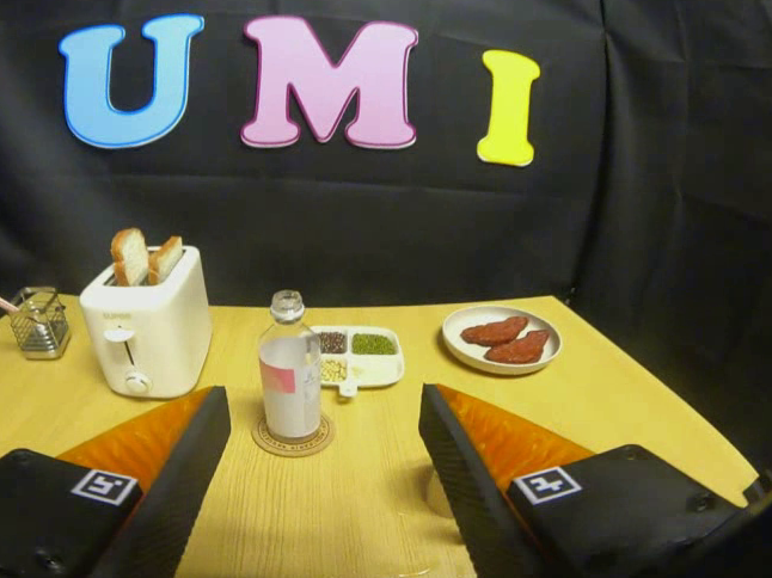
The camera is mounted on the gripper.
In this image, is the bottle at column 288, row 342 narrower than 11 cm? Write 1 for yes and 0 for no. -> 1
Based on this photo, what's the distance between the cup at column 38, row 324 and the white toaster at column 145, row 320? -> 24.8 cm
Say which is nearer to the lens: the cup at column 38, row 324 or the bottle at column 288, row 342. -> The bottle
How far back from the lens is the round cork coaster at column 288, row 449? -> 34.9 cm
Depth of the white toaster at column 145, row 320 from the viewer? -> 37.4 cm
